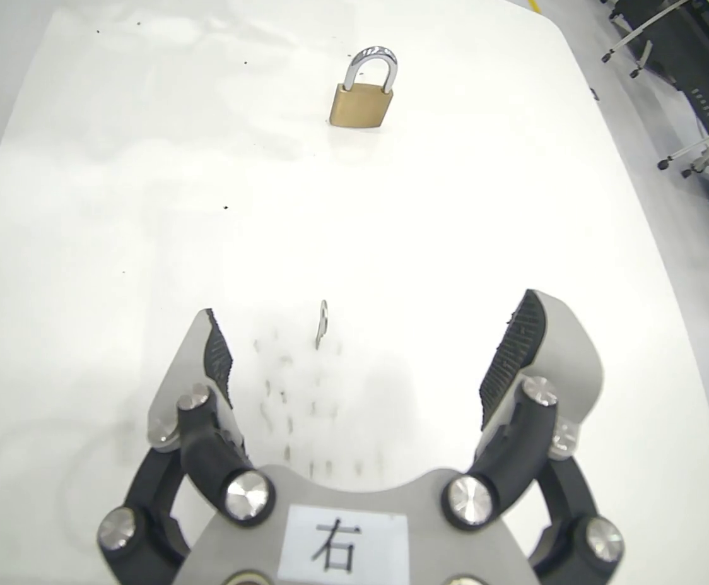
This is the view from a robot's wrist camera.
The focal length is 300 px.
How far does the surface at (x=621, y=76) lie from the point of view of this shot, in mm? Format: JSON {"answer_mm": 2235}
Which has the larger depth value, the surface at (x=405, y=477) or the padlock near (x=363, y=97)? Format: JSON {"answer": "padlock near (x=363, y=97)"}
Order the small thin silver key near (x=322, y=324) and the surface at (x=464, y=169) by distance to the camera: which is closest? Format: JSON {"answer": "small thin silver key near (x=322, y=324)"}
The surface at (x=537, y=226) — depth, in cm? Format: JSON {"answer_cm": 27.7}
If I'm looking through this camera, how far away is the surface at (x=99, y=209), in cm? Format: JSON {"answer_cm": 17.6}
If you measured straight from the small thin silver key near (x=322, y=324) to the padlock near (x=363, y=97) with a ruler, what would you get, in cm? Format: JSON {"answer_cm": 17.4}
